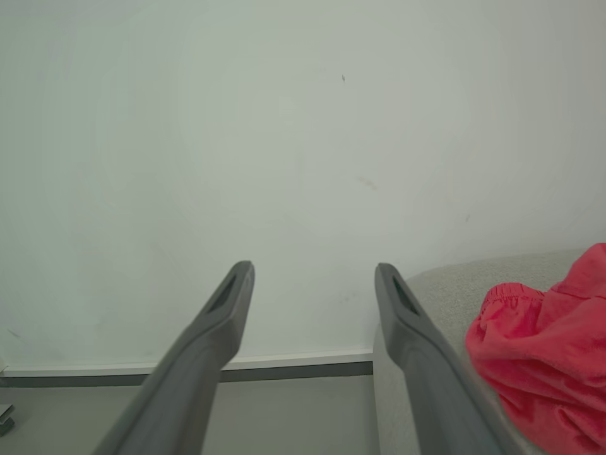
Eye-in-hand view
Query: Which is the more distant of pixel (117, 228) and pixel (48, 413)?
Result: pixel (48, 413)
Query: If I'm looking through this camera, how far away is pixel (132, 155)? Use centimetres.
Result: 55.2
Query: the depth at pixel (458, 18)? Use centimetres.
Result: 42.2
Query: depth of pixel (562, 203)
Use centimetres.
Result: 48.9
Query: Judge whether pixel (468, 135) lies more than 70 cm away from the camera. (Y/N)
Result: N
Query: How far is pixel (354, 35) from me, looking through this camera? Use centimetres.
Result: 44.8
